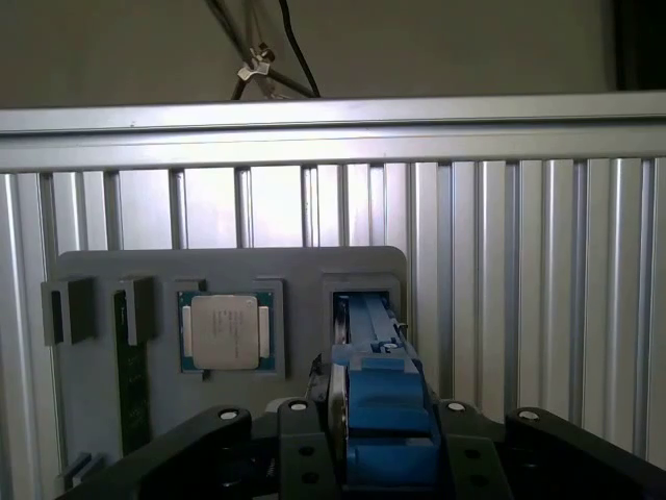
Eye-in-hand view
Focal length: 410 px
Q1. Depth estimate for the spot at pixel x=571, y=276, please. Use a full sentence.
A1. The spot at pixel x=571, y=276 is at a depth of 248mm.

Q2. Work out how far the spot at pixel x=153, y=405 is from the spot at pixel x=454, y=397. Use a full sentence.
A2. The real-world distance between the spot at pixel x=153, y=405 and the spot at pixel x=454, y=397 is approximately 180mm.

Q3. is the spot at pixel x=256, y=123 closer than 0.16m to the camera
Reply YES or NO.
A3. NO.

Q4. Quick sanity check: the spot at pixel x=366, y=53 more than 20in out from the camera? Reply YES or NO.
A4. YES.

